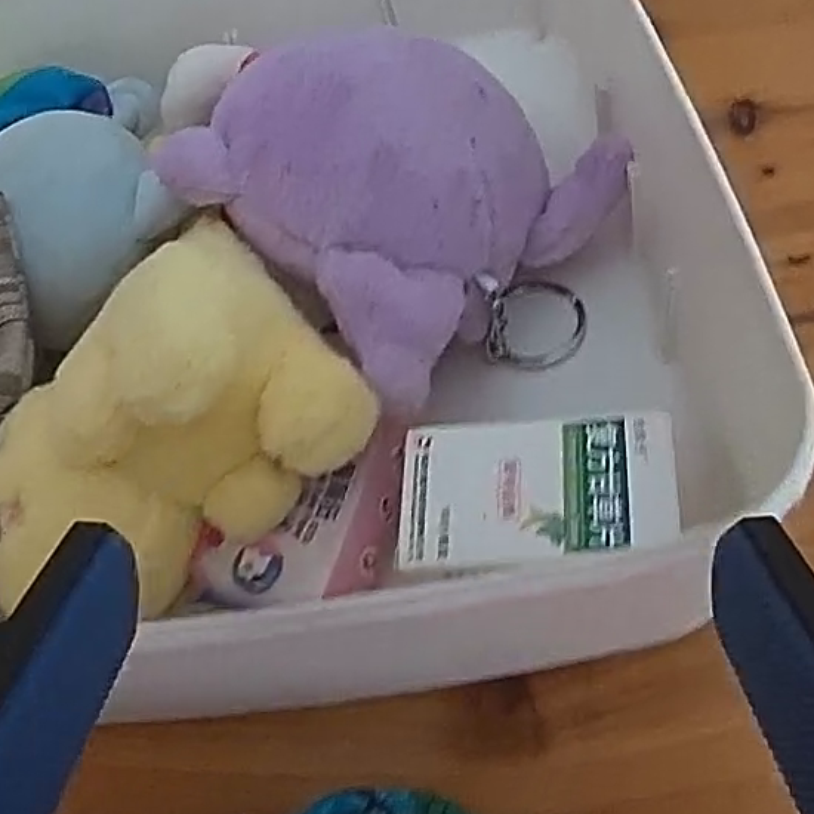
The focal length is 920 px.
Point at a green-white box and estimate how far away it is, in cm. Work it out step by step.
Location: (540, 472)
Endpoints: (399, 501), (675, 484)
Apparent span = sqrt((675 - 399)**2 + (501 - 484)**2) = 277 px
Real span ~ 5.9 cm
Depth = focal length * real span / apparent span = 920 * 5.9 / 277 = 19.6 cm
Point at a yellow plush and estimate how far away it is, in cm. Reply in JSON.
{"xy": [178, 413], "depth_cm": 19.0}
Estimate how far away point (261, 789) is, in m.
0.195
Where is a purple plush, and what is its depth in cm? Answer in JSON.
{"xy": [385, 147], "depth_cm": 22.1}
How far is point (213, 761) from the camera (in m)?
0.201
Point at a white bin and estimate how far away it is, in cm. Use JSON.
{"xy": [725, 265], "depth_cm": 16.7}
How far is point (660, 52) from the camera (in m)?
0.186
